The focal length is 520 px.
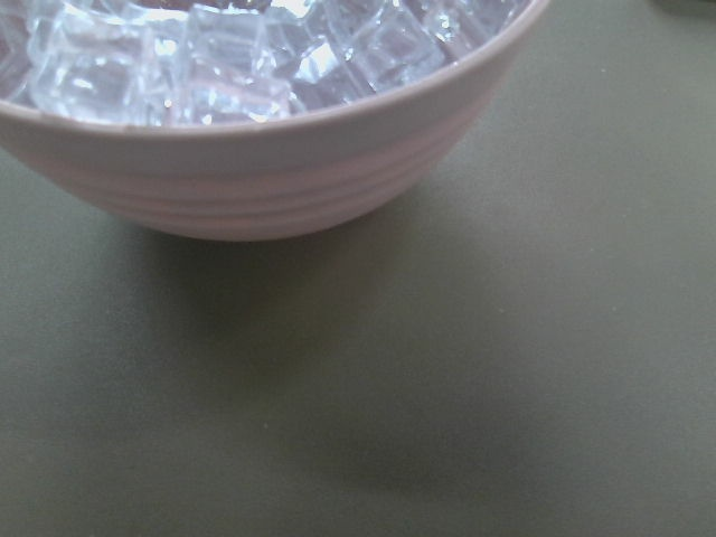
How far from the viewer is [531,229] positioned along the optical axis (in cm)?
21.3

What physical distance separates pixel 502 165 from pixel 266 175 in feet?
0.501

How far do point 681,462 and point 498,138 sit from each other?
14.8cm

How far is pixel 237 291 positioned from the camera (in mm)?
194

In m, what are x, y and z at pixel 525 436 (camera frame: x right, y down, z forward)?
(0.054, 0.054, 0.170)

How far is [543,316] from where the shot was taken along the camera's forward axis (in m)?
0.193

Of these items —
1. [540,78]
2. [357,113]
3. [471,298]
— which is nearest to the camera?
[357,113]

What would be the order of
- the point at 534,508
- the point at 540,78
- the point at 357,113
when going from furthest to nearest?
the point at 540,78, the point at 534,508, the point at 357,113

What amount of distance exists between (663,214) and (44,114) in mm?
224

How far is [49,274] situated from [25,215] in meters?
0.033

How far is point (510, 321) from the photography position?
0.192m

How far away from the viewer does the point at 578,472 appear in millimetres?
165

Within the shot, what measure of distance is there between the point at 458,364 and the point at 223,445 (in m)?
0.083

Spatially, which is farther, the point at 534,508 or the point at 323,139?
the point at 534,508

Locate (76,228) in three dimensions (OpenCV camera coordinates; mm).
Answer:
(-112, -17, 207)

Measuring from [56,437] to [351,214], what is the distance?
11.8 cm

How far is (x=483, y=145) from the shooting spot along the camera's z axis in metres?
0.236

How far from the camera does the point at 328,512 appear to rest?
0.156 m

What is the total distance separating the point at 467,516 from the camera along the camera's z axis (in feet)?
0.515

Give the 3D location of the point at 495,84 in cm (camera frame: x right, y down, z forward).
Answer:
(3.5, -4.8, 13.4)

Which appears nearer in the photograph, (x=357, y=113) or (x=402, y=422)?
(x=357, y=113)

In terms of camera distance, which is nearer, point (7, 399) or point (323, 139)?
point (323, 139)

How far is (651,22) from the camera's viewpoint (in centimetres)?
28.9
